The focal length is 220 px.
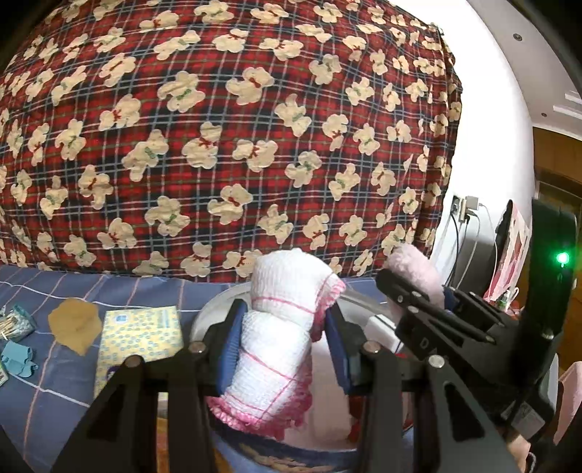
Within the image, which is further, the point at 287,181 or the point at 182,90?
the point at 287,181

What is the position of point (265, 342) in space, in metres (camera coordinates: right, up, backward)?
(-0.008, -0.041, -0.091)

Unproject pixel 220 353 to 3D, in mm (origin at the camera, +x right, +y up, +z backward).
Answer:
(-24, -39, -74)

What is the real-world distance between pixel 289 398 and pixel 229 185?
13.19 inches

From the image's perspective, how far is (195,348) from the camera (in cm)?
7.5

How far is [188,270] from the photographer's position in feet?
1.292

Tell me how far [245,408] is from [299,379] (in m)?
0.028

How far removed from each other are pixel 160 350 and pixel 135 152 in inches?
11.30

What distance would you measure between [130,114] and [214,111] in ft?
0.457

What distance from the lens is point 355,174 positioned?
1.459 ft

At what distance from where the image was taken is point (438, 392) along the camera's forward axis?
4.8 cm

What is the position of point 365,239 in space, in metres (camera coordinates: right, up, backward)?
(0.195, 0.023, -0.511)

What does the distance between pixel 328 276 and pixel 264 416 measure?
0.076 metres

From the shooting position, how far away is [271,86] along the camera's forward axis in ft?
0.983

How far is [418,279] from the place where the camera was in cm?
14.8

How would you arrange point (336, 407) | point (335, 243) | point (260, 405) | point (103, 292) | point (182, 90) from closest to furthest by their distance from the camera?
point (260, 405)
point (336, 407)
point (182, 90)
point (103, 292)
point (335, 243)

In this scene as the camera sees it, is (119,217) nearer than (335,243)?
Yes

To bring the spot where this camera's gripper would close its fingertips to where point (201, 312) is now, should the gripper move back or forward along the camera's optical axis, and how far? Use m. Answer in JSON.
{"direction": "forward", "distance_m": 0.088}

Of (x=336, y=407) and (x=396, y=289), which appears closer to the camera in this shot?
(x=396, y=289)

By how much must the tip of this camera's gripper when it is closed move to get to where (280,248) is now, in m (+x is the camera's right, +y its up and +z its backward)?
(-0.008, 0.036, -0.320)

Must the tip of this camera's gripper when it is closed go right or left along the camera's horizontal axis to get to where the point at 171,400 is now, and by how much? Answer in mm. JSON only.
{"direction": "left", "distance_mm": 33}

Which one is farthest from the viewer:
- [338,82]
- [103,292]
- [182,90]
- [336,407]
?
[338,82]

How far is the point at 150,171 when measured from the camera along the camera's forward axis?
288 millimetres

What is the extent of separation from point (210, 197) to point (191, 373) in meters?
0.328

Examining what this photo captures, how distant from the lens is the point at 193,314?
12.05 inches

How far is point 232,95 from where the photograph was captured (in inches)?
11.27

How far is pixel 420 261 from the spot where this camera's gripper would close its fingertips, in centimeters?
11.9
